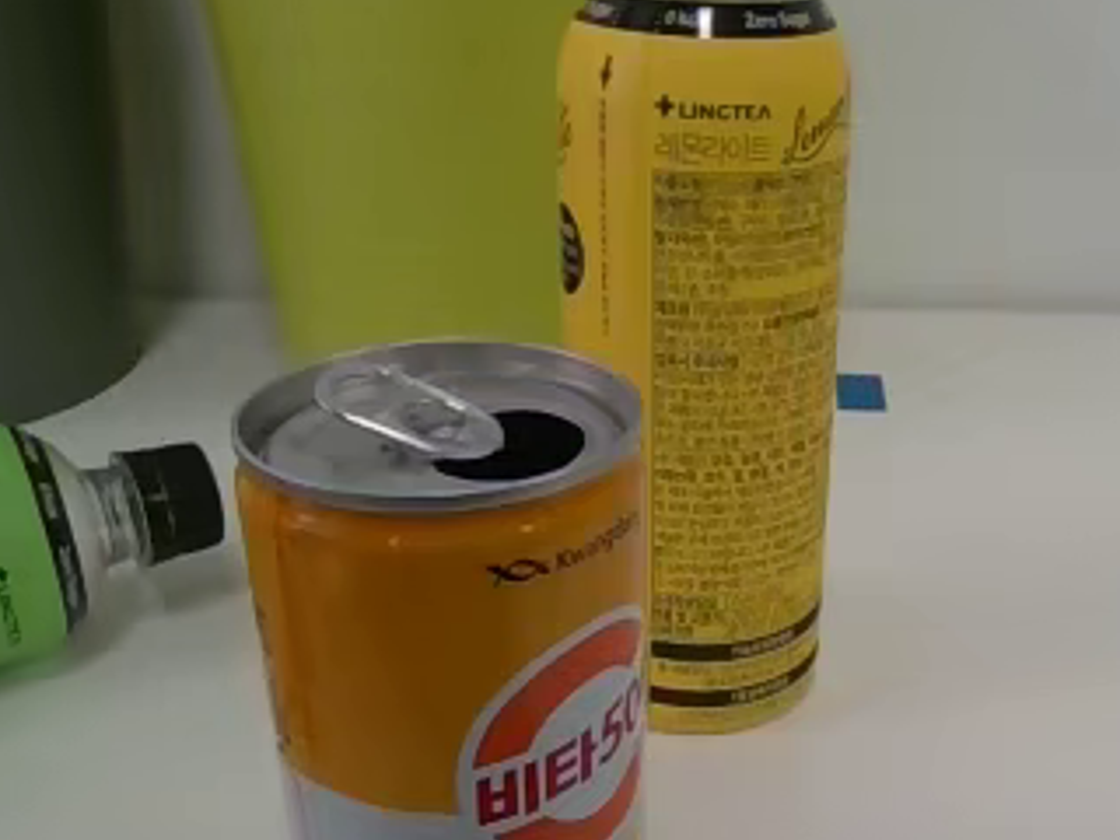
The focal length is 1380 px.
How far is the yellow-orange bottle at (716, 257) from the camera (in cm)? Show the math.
Physical size ≈ 6.0 cm
Opposite edges: (561, 257), (841, 257)
Size in the image = 841 − 561 = 280 px
Distance from the camera = focal length × physical size ÷ size in the image = 1380 × 6.0 ÷ 280 = 29.6 cm
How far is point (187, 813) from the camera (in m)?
0.31
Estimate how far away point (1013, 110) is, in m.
0.59
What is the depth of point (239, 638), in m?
0.38
